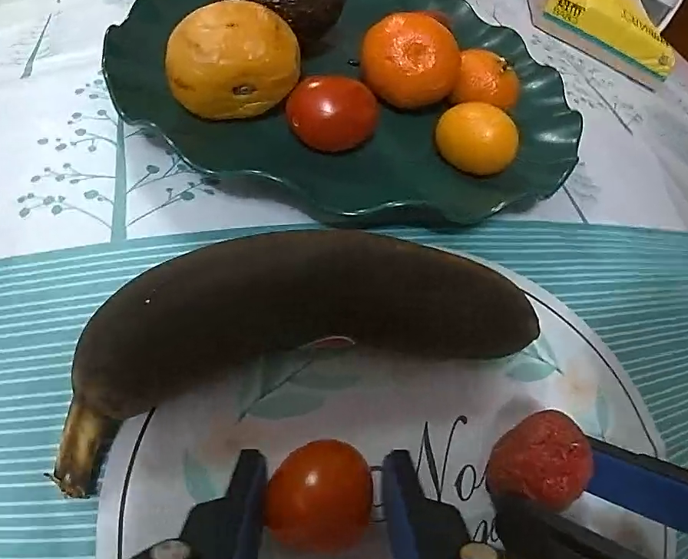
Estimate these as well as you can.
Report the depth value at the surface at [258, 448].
approx. 12.6 centimetres
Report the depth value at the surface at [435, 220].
approx. 18.9 centimetres
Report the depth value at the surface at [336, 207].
approx. 15.1 centimetres
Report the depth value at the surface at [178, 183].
approx. 17.5 centimetres
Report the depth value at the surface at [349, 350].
approx. 14.9 centimetres
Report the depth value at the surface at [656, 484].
approx. 10.8 centimetres
